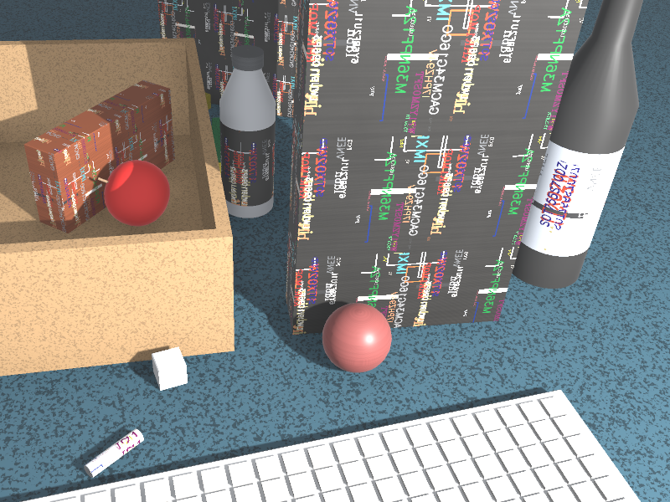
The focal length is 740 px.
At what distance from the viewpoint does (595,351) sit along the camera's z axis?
0.655m

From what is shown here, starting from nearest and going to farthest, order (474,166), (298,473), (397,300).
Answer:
(298,473) < (474,166) < (397,300)

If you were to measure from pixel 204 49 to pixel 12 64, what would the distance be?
23.2cm

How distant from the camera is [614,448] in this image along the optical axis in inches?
22.47

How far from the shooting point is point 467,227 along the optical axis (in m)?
0.603

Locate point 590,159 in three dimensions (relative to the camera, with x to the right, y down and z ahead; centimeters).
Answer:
(21.8, -7.8, 63.2)

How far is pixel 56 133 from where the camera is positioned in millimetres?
705

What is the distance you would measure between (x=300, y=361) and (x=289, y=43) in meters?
0.445

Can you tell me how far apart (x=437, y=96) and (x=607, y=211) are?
398mm

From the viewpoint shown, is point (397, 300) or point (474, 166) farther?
point (397, 300)

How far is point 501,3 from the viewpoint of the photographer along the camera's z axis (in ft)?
1.605

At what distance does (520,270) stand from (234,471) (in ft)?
1.162

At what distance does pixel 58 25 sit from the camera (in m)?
1.145

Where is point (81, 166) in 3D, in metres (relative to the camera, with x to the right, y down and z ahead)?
(-0.243, -0.081, 0.713)

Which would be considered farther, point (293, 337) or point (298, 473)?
point (293, 337)

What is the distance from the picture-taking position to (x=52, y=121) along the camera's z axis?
0.853m

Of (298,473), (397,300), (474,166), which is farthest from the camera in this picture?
(397,300)

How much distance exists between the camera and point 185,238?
54.5 cm

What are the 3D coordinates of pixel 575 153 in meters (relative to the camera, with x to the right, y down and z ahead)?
(0.205, -0.083, 0.632)

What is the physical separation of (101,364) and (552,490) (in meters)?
0.358

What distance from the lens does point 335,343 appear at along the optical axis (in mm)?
584

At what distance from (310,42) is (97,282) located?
23.5cm
